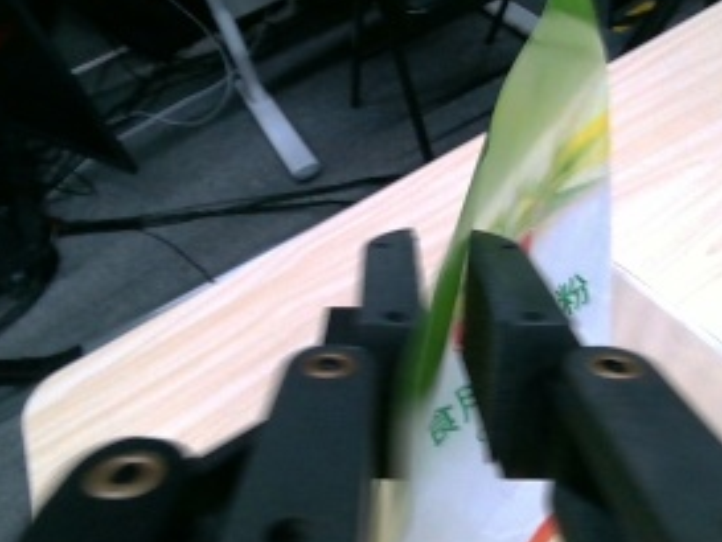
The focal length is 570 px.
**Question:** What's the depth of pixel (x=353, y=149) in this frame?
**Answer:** 4.8 ft.

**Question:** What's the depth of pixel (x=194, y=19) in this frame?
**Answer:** 5.6 ft.

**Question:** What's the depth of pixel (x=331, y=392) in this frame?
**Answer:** 0.2 ft.

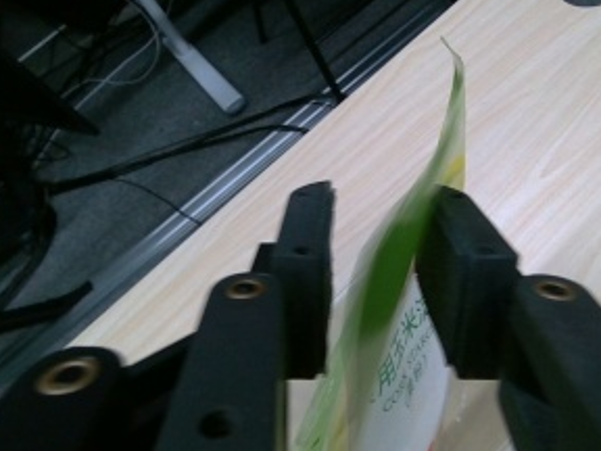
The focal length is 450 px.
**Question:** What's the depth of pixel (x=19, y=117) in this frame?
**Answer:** 5.0 ft.

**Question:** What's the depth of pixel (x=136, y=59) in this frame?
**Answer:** 5.5 ft.

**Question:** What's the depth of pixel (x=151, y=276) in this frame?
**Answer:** 1.2 ft.

